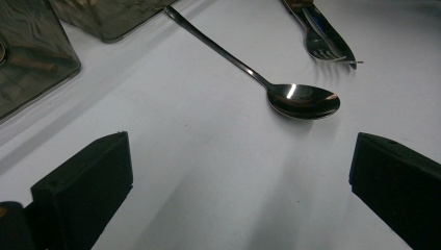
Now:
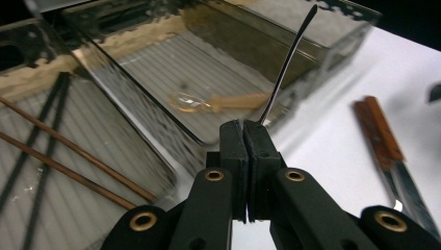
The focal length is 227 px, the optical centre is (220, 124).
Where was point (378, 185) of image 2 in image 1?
[291, 26]
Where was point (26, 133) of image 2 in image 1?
out of view
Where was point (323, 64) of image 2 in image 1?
out of view
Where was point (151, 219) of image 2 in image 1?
on the gripper
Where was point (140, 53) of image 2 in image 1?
out of view
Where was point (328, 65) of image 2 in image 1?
out of view
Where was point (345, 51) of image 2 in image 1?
out of view
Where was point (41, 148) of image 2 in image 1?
out of view
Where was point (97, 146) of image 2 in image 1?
out of view
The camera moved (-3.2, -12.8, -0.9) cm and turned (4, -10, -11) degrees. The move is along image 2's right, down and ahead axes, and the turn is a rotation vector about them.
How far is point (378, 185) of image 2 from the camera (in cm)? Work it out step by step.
Same point in image 1: (291, 26)
Lens distortion: small
Without the rotation = (291, 26) rotated by (-4, 10, 11) degrees = (352, 57)
Disparity in y = 57 - 185 = -128 px
Pixels from centre = 57 - 124 = -67 px
Depth = (focal length * move down - pixels from centre * move ahead) / disparity = (227 * (-12.8) - (-67) * (-0.9)) / (-128) = (-2905.6 - 60.3) / (-128) = -2965.9 / (-128) = 23.2 cm
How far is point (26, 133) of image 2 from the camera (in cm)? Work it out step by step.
Same point in image 1: out of view, so can't triangulate
Depth by eye: about 24.1 cm
